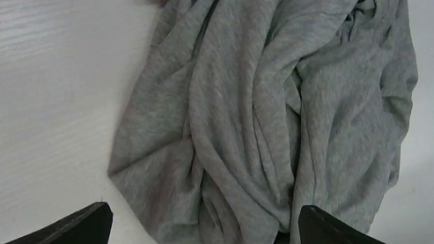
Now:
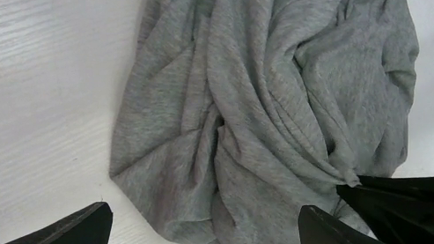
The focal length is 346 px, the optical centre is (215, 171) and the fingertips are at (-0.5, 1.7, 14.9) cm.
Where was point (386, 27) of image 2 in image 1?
[388, 52]
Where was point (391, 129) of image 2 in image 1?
[382, 152]
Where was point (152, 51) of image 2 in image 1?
[164, 56]
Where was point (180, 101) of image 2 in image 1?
[185, 107]
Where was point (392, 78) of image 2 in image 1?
[388, 104]
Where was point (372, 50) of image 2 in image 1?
[372, 70]
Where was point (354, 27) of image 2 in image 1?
[357, 47]
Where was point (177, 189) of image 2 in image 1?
[175, 192]
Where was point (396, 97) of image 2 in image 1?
[390, 122]
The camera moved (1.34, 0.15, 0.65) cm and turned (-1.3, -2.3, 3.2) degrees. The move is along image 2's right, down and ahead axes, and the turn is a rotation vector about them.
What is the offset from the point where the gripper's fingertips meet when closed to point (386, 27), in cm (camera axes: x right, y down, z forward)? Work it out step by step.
Match in image 1: (388, 52)
Lens distortion: small, but the parallax is too slight for a reliable depth
Estimated depth ≈ 27.3 cm
Right of the camera ≈ 13.7 cm
Down from the camera ≈ -11.5 cm
From the fingertips = (right, down, depth) − fingertips = (13.7, -11.5, 27.3) − (-0.5, 1.7, 14.9) = (14.2, -13.2, 12.4) cm
Between the fingers? no
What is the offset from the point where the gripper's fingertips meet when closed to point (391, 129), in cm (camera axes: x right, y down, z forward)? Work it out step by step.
Match in image 1: (382, 152)
Lens distortion: small
Without the rotation = (382, 152) rotated by (1.3, 2.3, -3.2) degrees = (398, 134)
Parallax in x = 398 − 391 = 7 px, too small to triangulate
Estimated depth ≈ 31.8 cm
Right of the camera = (x − centre x) × depth ÷ focal length = (391 − 215) × 31.8 ÷ 346 = 16.2 cm
Down from the camera = (y − centre y) × depth ÷ focal length = (129 − 171) × 31.8 ÷ 346 = -3.9 cm
From the fingertips = (right, down, depth) − fingertips = (16.2, -3.9, 31.8) − (-0.5, 1.7, 14.9) = (16.7, -5.6, 16.9) cm
Between the fingers? no
